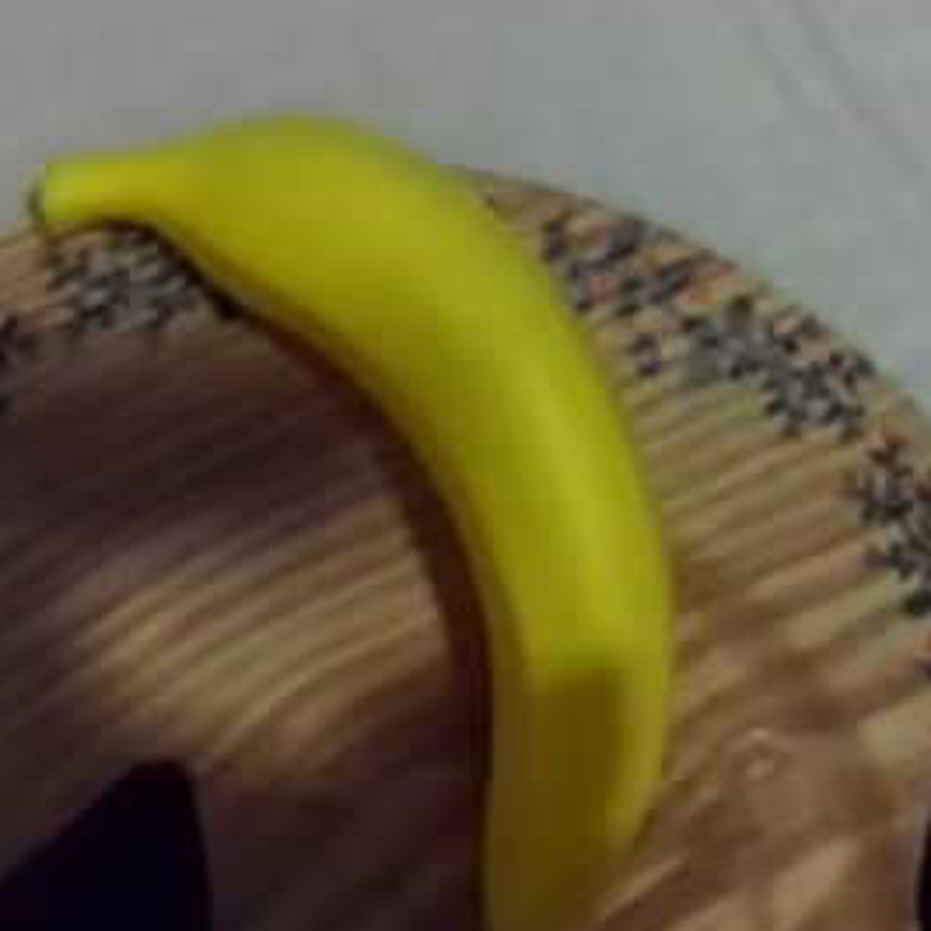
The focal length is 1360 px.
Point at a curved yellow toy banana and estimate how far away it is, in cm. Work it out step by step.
Location: (495, 481)
Edges: (217, 129), (650, 807)
Apparent size = √((650 − 217)² + (807 − 129)²) = 804 px
Actual size ≈ 13.6 cm
Depth = focal length × actual size ÷ apparent size = 1360 × 13.6 ÷ 804 = 23.0 cm
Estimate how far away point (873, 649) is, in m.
0.264
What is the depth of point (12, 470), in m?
0.224
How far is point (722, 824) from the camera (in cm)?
26.2
